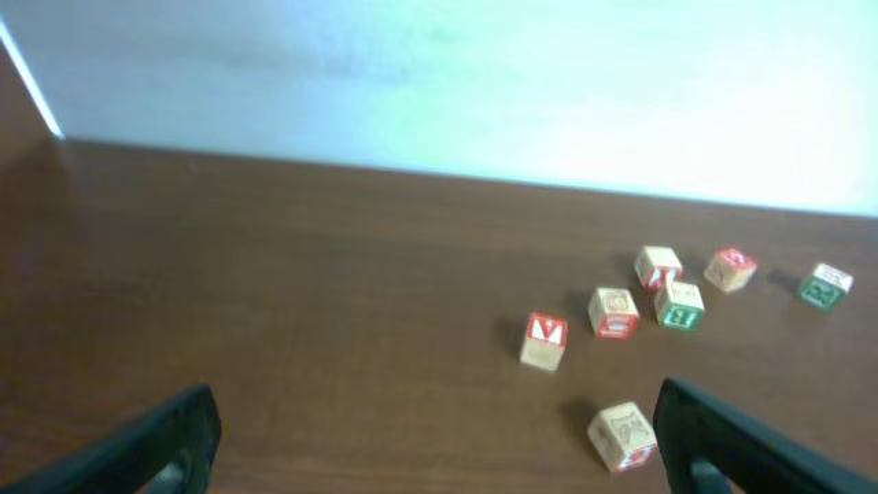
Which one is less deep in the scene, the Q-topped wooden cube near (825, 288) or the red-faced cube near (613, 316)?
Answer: the red-faced cube
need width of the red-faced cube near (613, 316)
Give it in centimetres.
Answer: approx. 4.1 centimeters
